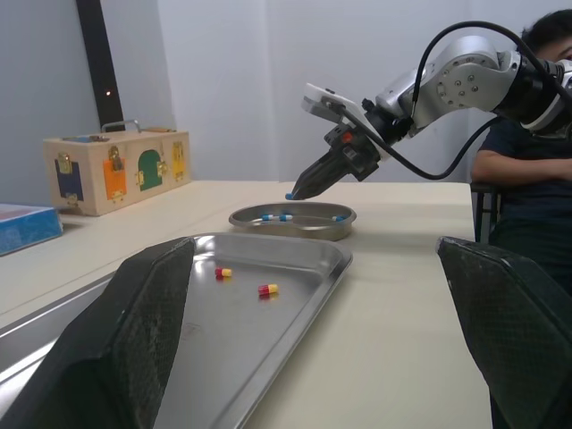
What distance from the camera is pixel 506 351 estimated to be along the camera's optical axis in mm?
73

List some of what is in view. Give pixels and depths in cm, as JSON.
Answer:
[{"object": "person", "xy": [537, 134], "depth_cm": 36.0}]

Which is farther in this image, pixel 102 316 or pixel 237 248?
pixel 237 248

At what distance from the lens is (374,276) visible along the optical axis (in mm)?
333

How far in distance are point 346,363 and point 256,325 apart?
7.9cm

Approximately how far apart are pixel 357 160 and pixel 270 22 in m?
0.772

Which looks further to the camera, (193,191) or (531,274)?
(193,191)

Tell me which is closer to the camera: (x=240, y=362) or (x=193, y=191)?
(x=240, y=362)

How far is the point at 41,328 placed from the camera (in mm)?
270

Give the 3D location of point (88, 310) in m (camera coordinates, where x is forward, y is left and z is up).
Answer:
(0.063, 0.036, -0.017)

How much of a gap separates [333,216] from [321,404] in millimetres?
320

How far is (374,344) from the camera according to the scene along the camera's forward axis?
9.48 inches

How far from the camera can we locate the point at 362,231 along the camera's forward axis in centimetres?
45.4

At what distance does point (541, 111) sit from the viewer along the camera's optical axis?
33.9 centimetres

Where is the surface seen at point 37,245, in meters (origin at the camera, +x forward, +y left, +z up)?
(0.519, 0.371, -0.045)

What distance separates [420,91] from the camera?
0.355m

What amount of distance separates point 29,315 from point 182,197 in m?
0.473

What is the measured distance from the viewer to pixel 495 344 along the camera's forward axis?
0.076m
